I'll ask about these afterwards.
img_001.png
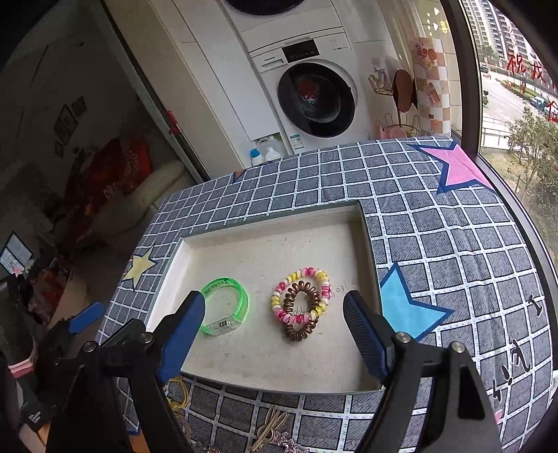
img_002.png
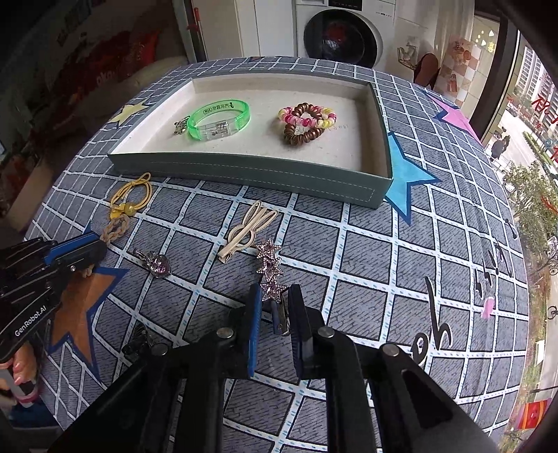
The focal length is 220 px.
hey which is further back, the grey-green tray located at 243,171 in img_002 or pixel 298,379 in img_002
Looks like the grey-green tray located at 243,171 in img_002.

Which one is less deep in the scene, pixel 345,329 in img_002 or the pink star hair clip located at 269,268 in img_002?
Pixel 345,329 in img_002, I think.

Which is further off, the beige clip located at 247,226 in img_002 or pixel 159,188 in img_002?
Pixel 159,188 in img_002 is further away.

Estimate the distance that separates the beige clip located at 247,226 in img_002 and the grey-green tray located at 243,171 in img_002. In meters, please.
Around 0.045 meters.

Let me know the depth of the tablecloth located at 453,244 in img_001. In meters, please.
It's 0.185 meters away.

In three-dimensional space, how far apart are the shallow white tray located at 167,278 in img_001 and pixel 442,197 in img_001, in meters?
~0.430 meters

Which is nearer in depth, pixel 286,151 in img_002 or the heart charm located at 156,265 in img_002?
The heart charm located at 156,265 in img_002 sits closer.

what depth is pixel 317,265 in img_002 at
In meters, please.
Looks like 0.142 meters.

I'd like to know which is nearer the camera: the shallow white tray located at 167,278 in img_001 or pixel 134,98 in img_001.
I'd say the shallow white tray located at 167,278 in img_001.

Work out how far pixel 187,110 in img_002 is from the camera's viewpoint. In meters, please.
Close to 0.265 meters.

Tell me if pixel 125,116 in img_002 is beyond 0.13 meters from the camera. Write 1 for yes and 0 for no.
1

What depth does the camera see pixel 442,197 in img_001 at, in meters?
The camera is 0.231 meters from pixel 442,197 in img_001.

